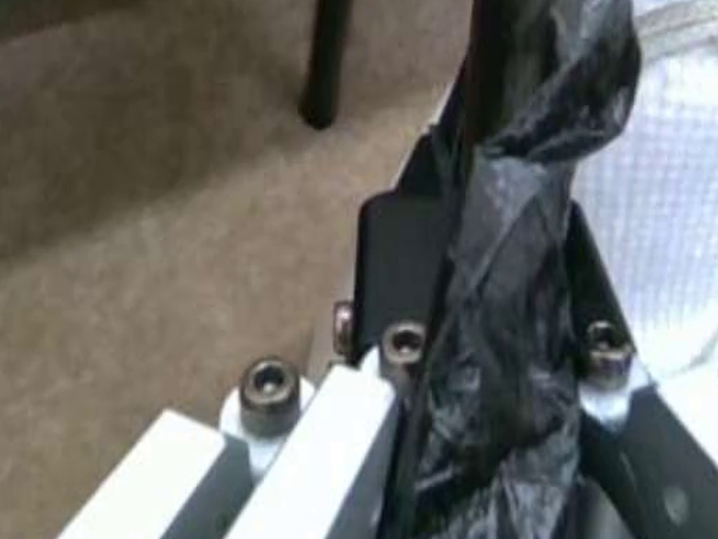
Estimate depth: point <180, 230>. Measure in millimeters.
approx. 461 mm

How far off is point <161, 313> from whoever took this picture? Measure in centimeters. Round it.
approx. 44 cm

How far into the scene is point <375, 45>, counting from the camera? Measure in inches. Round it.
approx. 21 in

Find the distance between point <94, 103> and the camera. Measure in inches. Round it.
approx. 19 in

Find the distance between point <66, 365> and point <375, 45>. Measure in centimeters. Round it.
approx. 29 cm

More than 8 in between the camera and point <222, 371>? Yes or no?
yes

